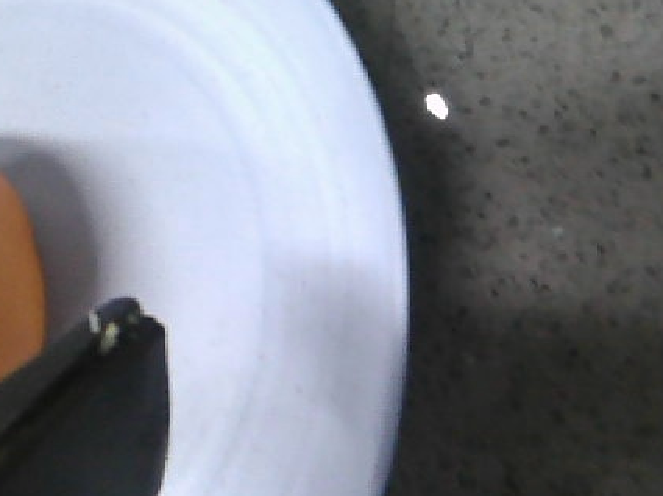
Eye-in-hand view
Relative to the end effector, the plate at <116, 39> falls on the left.
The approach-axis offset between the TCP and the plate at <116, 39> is 3.8 in.
